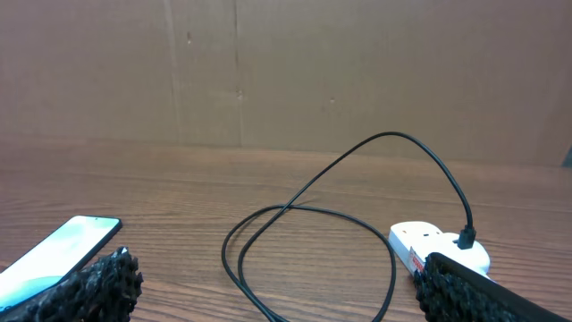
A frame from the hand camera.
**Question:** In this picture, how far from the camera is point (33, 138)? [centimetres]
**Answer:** 69.3cm

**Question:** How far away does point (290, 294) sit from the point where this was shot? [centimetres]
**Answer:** 30.3cm

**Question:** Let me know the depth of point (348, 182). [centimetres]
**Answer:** 51.4cm

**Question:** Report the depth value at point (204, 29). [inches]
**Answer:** 22.3in

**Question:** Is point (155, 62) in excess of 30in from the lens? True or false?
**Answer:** false

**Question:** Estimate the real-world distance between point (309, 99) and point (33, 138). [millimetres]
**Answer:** 668mm

